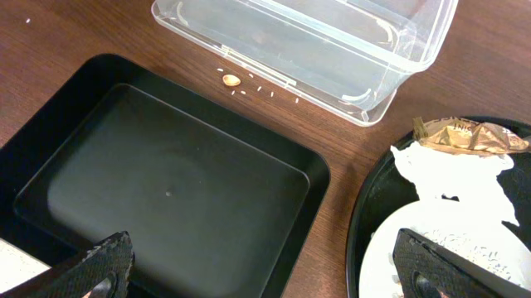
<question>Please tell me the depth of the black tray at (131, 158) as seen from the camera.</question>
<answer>~28.1 centimeters</answer>
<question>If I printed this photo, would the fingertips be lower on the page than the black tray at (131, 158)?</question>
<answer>Yep</answer>
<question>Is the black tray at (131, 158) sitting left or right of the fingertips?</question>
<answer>Left</answer>
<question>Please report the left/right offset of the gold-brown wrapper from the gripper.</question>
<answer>18.8 centimeters right</answer>
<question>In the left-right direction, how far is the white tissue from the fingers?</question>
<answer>18.6 centimeters right</answer>
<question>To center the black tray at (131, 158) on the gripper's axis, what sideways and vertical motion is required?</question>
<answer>14.1 centimeters left and 6.0 centimeters down</answer>
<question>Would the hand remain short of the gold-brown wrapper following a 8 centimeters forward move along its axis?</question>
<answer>Yep</answer>
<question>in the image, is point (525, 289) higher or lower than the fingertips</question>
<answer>Lower</answer>
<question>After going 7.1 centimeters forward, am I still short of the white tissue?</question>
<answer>Yep</answer>
